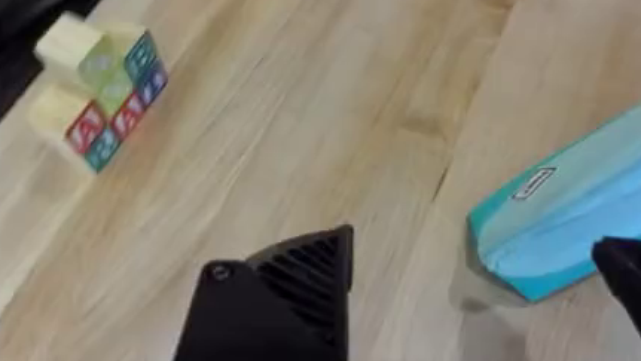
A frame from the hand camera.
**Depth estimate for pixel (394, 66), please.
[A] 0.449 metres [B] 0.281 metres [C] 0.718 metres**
A

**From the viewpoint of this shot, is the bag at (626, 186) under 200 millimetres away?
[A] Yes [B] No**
B

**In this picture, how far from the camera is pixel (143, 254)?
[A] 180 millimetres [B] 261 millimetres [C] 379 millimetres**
C

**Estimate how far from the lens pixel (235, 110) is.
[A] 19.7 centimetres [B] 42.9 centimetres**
B

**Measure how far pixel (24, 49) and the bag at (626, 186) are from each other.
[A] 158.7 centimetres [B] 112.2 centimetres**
A

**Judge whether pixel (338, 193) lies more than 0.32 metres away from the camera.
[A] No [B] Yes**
B

